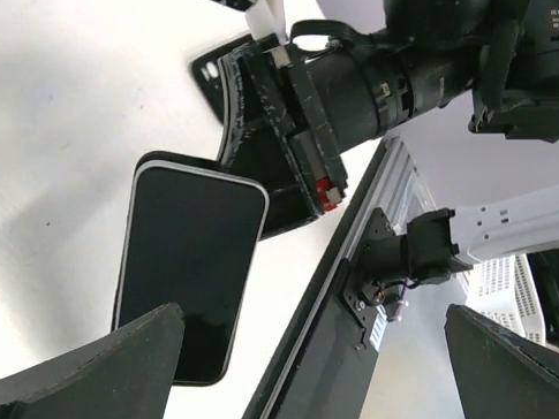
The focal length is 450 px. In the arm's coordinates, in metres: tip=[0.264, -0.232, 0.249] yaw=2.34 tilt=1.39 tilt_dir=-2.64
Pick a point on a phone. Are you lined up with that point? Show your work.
Phone: pixel (196, 219)
Spot straight below the gripper: (5, 366)
Gap right in the picture ≈ 0.026 m
Gap up in the picture ≈ 0.071 m
Picture right, in the arm's axes = (cos(yaw), sin(yaw)) = (cos(2.34), sin(2.34)) = (-0.696, 0.718)
Picture up, in the arm's axes = (-sin(yaw), cos(yaw)) = (-0.718, -0.696)
Move = gap right × picture right + gap up × picture up = 0.026 × (-0.696, 0.718) + 0.071 × (-0.718, -0.696) = (-0.069, -0.031) m
Goal = tip + move = (0.264, -0.232) + (-0.069, -0.031) = (0.195, -0.263) m
Length of the move = √((-0.069)² + (-0.031)²) = 0.076 m
Lined up (within 0.02 m)? 0.076 ≥ 0.02, so no
